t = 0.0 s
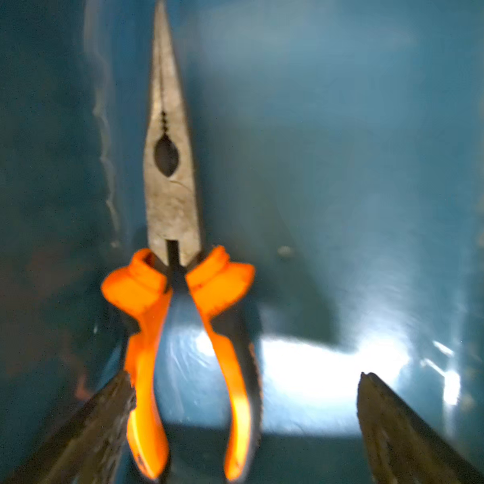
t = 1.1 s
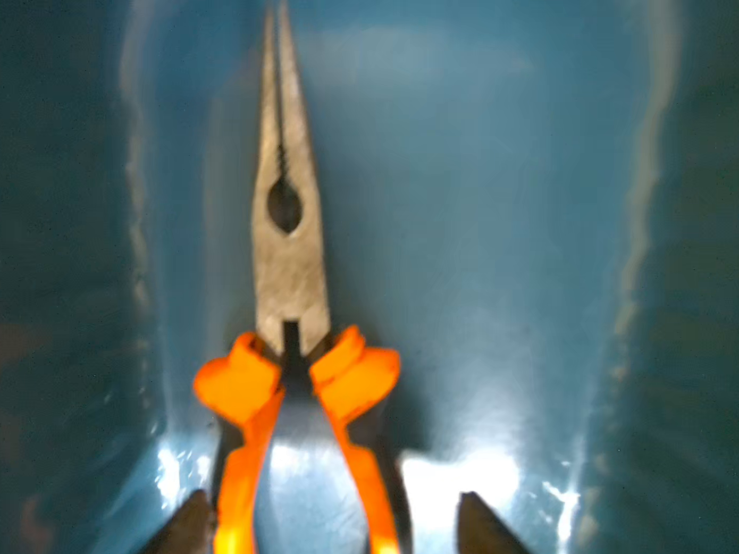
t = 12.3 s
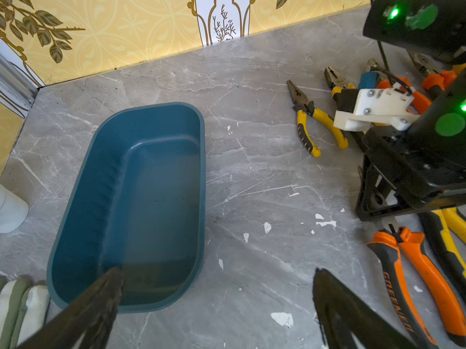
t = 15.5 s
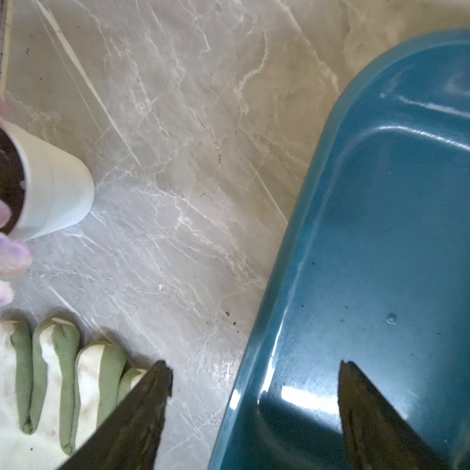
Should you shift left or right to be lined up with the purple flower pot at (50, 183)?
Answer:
left
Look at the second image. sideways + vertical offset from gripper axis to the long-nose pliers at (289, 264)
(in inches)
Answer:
left: 0.4, up: 2.1
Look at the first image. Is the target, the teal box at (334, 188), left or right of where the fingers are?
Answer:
right
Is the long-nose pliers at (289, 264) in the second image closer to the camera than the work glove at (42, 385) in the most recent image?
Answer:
Yep
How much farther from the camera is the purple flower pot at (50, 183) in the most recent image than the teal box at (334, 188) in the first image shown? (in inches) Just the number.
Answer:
1.9
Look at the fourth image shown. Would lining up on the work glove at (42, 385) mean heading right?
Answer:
Nope
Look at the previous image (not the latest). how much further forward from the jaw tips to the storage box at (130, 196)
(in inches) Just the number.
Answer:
7.3
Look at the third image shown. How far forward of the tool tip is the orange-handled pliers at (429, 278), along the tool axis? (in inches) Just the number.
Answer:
2.6
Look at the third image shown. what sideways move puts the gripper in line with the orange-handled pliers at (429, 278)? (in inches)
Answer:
right: 8.5
